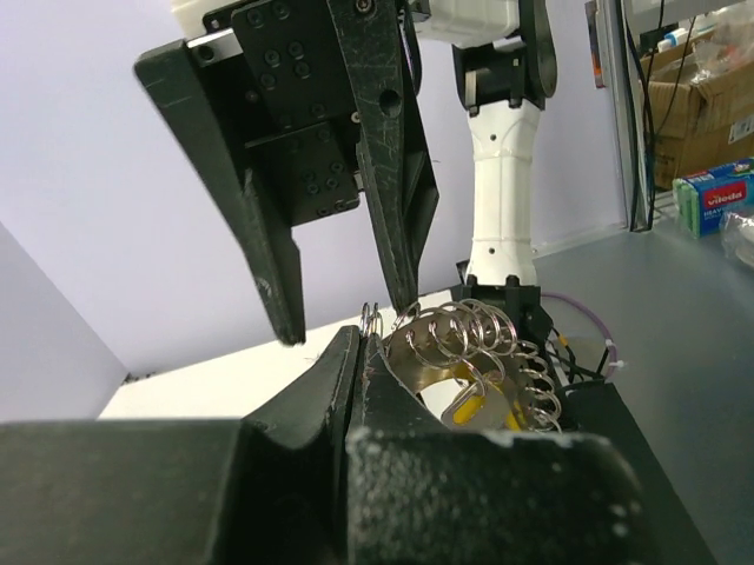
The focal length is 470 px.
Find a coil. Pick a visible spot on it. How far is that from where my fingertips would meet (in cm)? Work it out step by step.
Where the fingertips would meet: at (358, 341), depth ≈ 14.9 cm
Coil: at (467, 334), depth ≈ 17.6 cm
Ahead = object depth − fingertip depth = 17.6 − 14.9 = 2.7 cm
Right of the fingertips ≈ 4.0 cm
Down from the fingertips ≈ 0.1 cm
Distance = √(ahead² + right² + down²) = √(2.7² + 4.0² + 0.1²) = 4.8 cm
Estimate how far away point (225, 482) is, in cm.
3.4
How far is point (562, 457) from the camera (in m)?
0.032
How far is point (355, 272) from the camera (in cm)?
85.4
